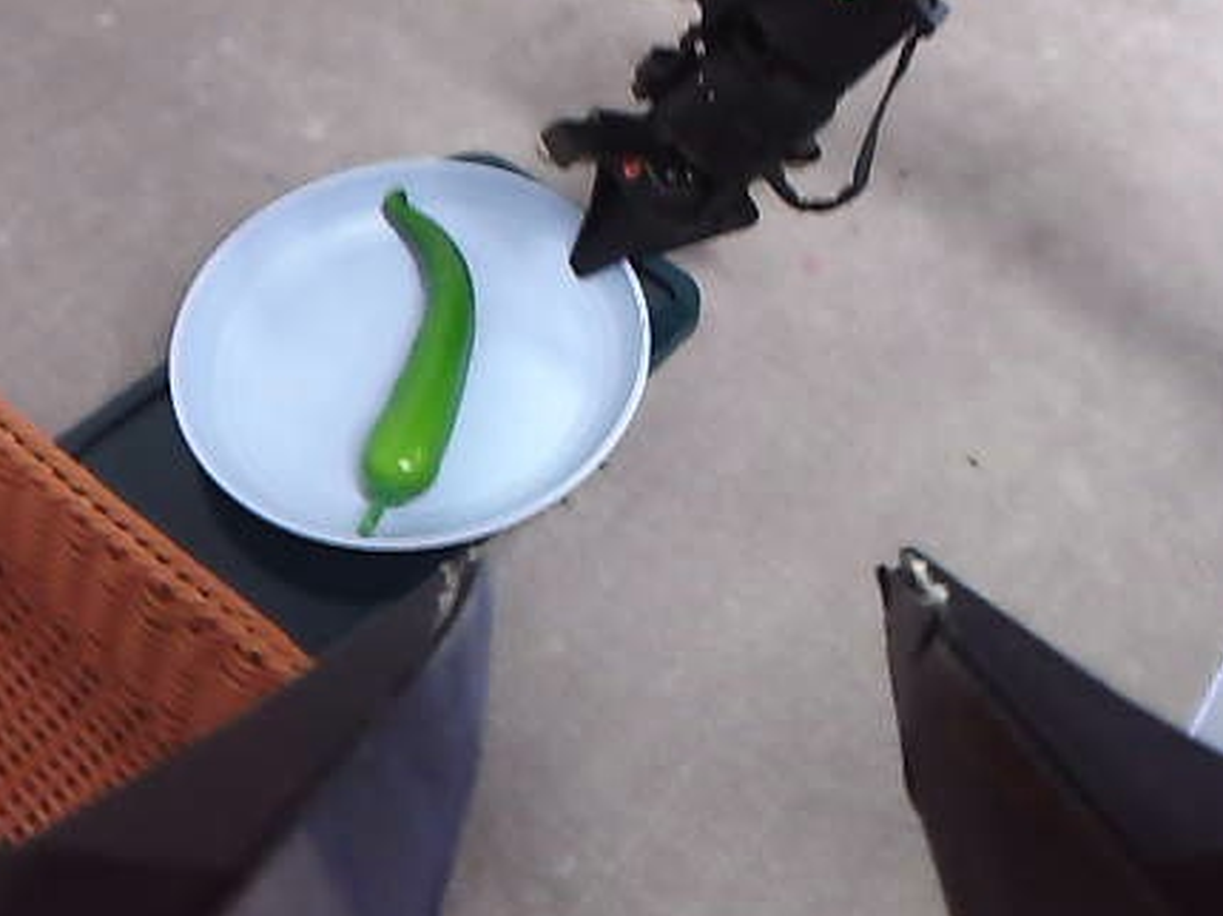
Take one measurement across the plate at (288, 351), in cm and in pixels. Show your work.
Physical size ≈ 20.6 cm
Opposite edges: (175, 403), (646, 309)
Size in the image = √((646 - 175)² + (403 - 309)²) = 480 px
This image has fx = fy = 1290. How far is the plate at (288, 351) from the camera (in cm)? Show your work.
Depth = focal length × physical size / size in the image = 1290 × 20.6 / 480 = 55.4 cm
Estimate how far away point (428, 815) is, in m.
0.11
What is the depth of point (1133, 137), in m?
0.73
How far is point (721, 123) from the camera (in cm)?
53.2
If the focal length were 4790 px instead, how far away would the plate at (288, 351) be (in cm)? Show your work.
Depth = focal length × physical size / size in the image = 4790 × 20.6 / 480 = 205.6 cm
